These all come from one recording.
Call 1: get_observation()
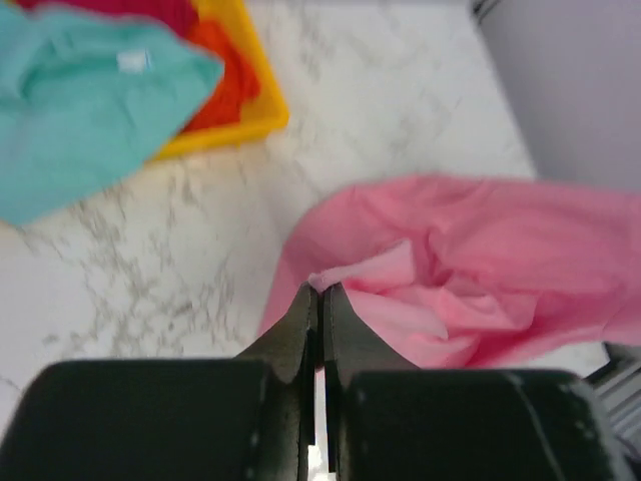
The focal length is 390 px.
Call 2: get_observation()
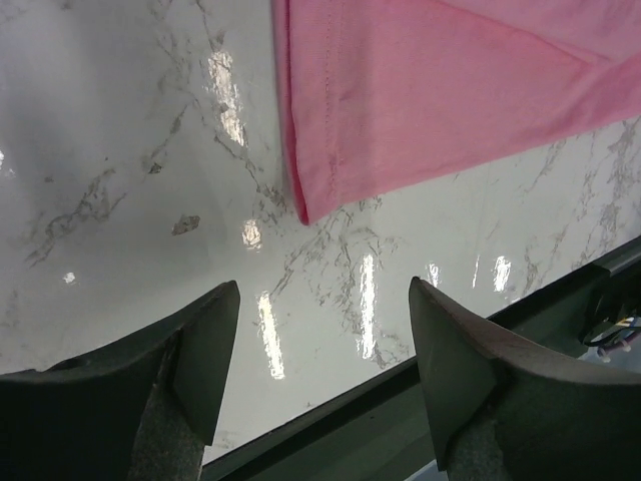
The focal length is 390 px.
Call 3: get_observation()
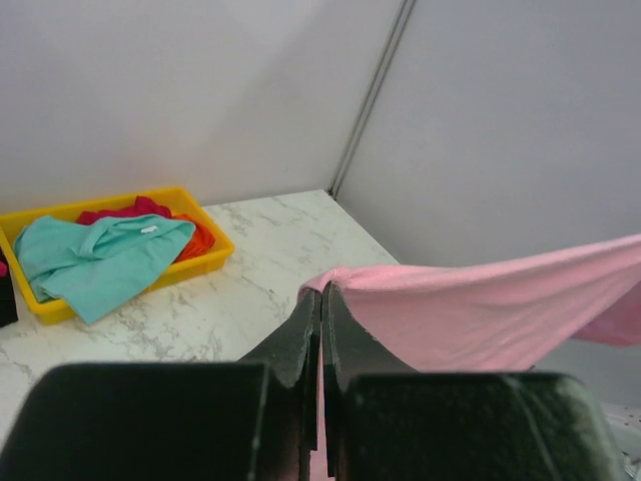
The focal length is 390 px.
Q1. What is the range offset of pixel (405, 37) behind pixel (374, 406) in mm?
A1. About 1000 millimetres.

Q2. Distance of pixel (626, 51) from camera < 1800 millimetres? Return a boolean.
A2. True

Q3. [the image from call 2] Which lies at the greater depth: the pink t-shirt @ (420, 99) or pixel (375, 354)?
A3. Pixel (375, 354).

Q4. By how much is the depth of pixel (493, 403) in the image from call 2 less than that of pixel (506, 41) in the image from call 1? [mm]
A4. 684 millimetres.

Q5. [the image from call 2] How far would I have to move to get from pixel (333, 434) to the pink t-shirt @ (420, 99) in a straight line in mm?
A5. About 209 millimetres.

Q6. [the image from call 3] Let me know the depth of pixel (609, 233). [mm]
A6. About 791 millimetres.

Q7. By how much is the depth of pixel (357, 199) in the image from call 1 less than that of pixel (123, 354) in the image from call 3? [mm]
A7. 109 millimetres.

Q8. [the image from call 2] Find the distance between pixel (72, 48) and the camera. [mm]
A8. About 108 millimetres.

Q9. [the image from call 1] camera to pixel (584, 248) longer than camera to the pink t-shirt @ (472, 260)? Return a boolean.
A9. False

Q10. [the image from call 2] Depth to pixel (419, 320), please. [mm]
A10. About 133 millimetres.

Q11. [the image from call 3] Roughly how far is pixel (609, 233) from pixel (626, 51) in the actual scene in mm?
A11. About 345 millimetres.

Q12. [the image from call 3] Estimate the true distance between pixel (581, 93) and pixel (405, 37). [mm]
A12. About 464 millimetres.

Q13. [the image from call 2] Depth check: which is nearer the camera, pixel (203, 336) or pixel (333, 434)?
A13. Pixel (203, 336).

